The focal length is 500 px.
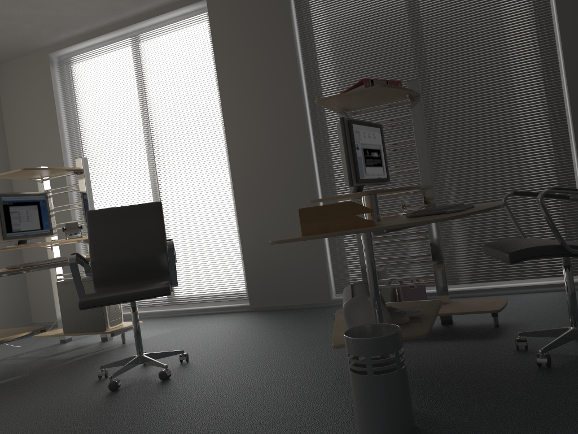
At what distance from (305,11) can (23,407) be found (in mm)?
3635

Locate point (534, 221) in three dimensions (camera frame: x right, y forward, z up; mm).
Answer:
(1856, 3789, -36)

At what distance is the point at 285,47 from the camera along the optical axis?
4.39m

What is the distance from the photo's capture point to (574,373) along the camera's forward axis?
2.10 metres

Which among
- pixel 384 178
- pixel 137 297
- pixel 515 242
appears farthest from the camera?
pixel 384 178

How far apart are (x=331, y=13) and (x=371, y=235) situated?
2.89m

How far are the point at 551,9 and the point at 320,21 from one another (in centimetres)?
179

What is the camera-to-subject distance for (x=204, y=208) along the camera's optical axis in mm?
5002

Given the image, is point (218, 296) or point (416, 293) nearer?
point (416, 293)

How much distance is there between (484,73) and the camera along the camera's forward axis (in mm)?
3862

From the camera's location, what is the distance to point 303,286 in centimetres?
445

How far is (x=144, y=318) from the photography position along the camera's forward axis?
509cm

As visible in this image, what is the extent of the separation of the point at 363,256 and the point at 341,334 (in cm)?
122

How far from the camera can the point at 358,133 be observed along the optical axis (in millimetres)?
2782

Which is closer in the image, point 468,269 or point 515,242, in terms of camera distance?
point 515,242

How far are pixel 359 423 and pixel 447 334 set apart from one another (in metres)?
1.36

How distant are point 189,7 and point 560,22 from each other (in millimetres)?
3188

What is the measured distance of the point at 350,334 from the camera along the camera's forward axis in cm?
189

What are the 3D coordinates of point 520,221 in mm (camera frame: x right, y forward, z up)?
(1765, 3823, -37)

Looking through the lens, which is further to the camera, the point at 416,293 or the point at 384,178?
the point at 416,293

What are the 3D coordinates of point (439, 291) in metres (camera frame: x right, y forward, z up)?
(0.95, 3.18, -0.47)

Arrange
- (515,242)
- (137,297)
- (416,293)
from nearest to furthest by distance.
(515,242), (137,297), (416,293)

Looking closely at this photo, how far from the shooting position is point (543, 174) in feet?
12.3
